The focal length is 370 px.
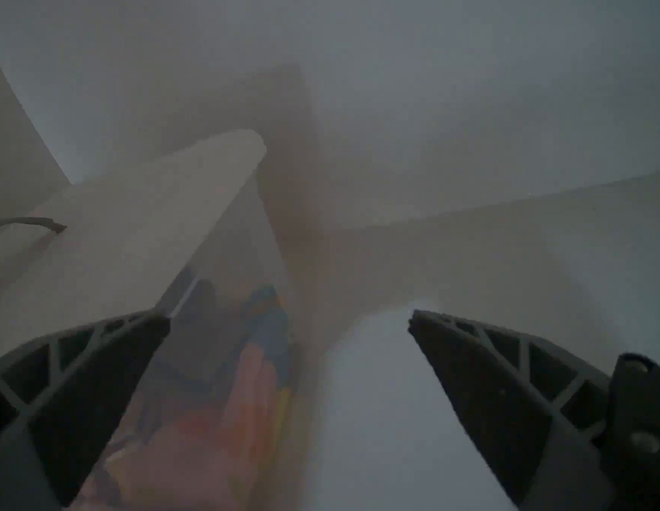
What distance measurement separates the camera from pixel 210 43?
425 millimetres

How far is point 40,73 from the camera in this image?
47.8 centimetres

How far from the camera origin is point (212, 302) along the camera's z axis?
0.832 ft

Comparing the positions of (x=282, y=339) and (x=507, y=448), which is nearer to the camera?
(x=507, y=448)

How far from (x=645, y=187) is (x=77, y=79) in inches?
32.33

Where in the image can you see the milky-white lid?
[141,220]

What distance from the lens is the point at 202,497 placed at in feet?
0.812

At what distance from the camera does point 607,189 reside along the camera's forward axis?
17.96 inches

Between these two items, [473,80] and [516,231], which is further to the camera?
[516,231]

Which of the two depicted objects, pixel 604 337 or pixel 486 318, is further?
pixel 486 318

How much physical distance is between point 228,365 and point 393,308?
0.683 feet

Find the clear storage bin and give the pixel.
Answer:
(224, 339)

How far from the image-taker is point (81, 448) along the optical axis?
0.070 metres

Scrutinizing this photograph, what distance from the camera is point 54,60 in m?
0.462

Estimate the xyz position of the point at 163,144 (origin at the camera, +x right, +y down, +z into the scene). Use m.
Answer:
(-0.258, -0.171, 0.529)

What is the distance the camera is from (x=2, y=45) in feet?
1.478

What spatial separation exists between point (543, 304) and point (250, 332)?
279mm

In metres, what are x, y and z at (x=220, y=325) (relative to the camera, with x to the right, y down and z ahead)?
(-0.079, 0.052, 0.265)

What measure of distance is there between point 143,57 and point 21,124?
0.290 m
